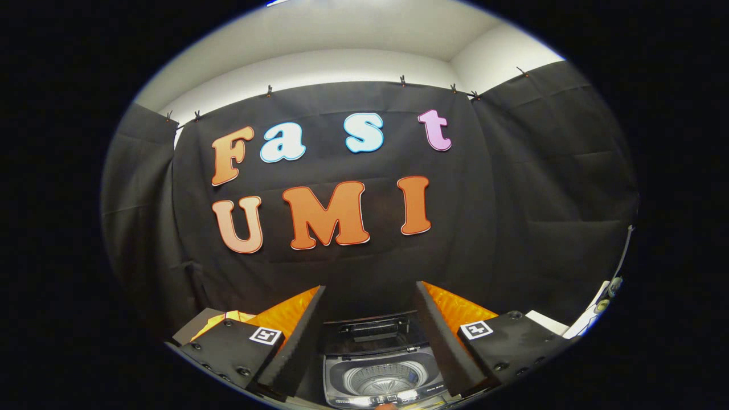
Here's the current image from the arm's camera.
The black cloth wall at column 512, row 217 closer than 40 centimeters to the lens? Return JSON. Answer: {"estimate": false}
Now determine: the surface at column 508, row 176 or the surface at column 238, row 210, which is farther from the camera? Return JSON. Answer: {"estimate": "surface at column 508, row 176"}
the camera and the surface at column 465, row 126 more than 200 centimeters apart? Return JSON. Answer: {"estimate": false}
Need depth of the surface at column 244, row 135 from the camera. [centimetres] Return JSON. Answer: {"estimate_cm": 71.9}
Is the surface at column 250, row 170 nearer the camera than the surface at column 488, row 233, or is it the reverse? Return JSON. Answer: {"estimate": "surface at column 250, row 170"}
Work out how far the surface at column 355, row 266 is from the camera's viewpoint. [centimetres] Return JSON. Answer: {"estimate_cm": 81.7}
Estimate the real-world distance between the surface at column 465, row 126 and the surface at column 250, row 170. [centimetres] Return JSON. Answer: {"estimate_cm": 124.3}
